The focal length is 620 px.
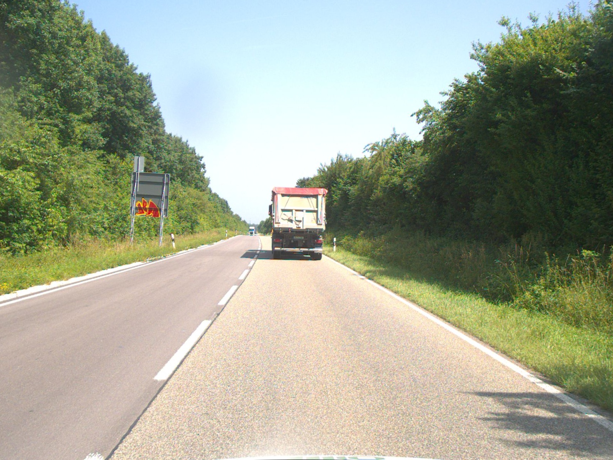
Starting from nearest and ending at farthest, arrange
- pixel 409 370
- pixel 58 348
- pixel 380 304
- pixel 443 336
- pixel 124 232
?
pixel 409 370 → pixel 58 348 → pixel 443 336 → pixel 380 304 → pixel 124 232

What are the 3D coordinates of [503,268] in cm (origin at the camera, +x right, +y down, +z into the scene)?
(505, 94, 1589)

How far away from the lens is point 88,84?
37960 millimetres

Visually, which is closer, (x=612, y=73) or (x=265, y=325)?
(x=265, y=325)

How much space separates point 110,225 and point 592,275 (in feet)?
95.6

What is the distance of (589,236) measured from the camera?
15200 mm

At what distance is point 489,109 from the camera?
733 inches

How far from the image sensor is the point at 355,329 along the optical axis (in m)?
9.68

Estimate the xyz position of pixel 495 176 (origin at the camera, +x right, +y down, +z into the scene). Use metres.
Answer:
(6.83, -1.83, 22.33)

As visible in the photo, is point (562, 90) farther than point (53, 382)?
Yes

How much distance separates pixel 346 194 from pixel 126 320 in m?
53.8

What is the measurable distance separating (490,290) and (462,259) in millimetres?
4420

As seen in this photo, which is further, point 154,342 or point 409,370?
point 154,342

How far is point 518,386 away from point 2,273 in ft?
40.1

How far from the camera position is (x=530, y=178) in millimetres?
17855

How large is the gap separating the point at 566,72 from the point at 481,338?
8766 millimetres

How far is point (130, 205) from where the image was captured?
4220 cm

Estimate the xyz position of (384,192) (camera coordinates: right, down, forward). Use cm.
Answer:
(571, -263, 4565)

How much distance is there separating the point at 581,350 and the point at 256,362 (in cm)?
396

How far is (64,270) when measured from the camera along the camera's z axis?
17.7 metres

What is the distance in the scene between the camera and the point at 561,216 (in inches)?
658

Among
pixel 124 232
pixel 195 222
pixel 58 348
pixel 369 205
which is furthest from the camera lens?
pixel 195 222

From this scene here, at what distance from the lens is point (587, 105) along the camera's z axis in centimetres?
1578
